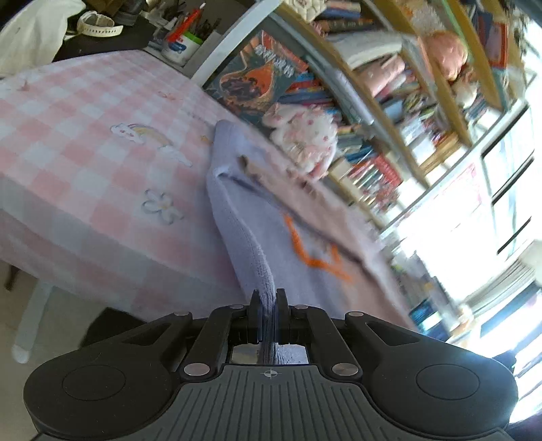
Figure out whether the spot at pixel column 166, row 59 or the spot at pixel column 106, row 136 is nearer the camera.
Answer: the spot at pixel column 106, row 136
Is the spot at pixel column 386, row 354 less than 120 mm out from the lens?
Answer: yep
What's the z-distance of the spot at pixel column 477, row 296 from the camera (millimeters)?
Answer: 2544 mm
distance from camera to the spot at pixel column 453, row 250 (millimeters)?
Answer: 1734 mm
does the camera sit more than 1000 mm from the spot at pixel column 257, row 120
Answer: nope
how far away is the spot at pixel column 433, row 156 from the camera in this shot
Give it in millimeters.
Answer: 870 mm
Please give distance of the spot at pixel column 257, row 120 from the spot at pixel column 477, row 296. Give it in millimeters.
Answer: 3642 mm
